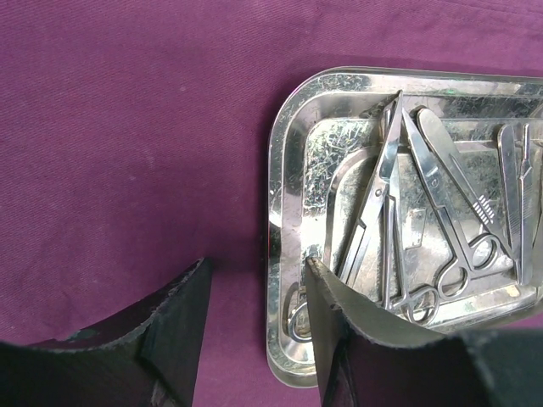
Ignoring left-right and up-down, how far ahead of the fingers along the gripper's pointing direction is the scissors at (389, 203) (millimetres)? 34
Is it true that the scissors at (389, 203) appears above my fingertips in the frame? yes
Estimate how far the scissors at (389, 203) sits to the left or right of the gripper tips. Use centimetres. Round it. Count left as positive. -7
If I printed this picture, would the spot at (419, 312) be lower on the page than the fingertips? yes
